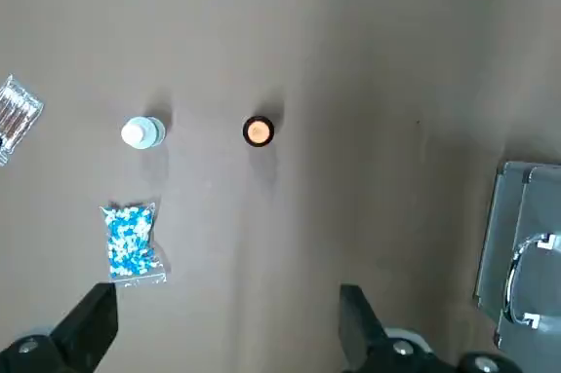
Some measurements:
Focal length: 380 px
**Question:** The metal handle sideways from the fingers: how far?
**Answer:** 33.5cm right

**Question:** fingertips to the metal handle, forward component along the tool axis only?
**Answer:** 26.8cm

